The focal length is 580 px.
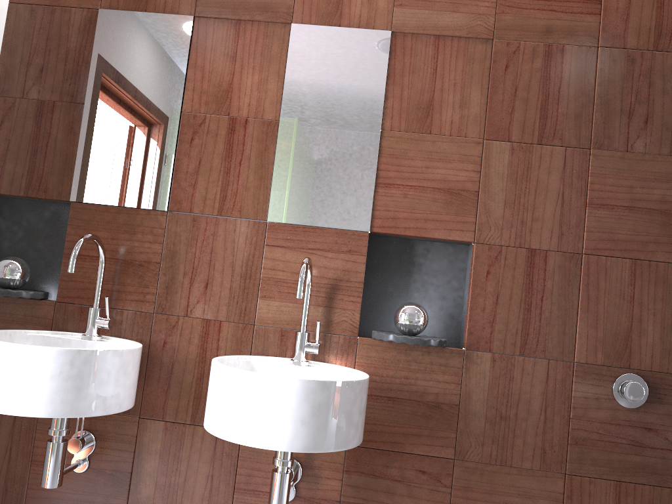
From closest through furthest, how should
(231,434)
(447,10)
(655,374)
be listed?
1. (231,434)
2. (655,374)
3. (447,10)

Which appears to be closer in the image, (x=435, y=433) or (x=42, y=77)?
(x=435, y=433)

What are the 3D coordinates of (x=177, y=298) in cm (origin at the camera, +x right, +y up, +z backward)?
(-49, -14, -179)

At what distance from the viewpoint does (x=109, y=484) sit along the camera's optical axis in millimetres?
1748

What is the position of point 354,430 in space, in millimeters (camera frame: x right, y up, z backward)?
(44, -437, -1421)

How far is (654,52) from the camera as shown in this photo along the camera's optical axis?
1.75 meters

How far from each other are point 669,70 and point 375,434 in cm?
140

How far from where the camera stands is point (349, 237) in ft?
5.81

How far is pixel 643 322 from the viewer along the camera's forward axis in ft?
5.53

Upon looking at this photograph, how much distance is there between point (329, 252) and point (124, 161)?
711 millimetres

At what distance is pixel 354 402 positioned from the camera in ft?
4.65

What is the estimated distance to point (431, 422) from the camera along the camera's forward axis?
1.70 metres

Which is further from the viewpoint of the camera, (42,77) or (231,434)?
(42,77)

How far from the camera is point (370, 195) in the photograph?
177 cm

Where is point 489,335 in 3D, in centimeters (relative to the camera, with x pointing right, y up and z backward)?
(45, -25, -172)

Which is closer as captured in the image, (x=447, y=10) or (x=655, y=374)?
(x=655, y=374)

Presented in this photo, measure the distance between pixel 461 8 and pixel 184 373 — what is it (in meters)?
1.41

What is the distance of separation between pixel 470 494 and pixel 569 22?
1444 mm

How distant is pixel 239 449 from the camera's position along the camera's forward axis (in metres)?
1.74

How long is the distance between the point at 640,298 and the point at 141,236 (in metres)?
1.51

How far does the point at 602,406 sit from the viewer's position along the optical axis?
65.8 inches

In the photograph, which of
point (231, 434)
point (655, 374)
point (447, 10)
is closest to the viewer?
point (231, 434)

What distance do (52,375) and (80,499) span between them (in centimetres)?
58
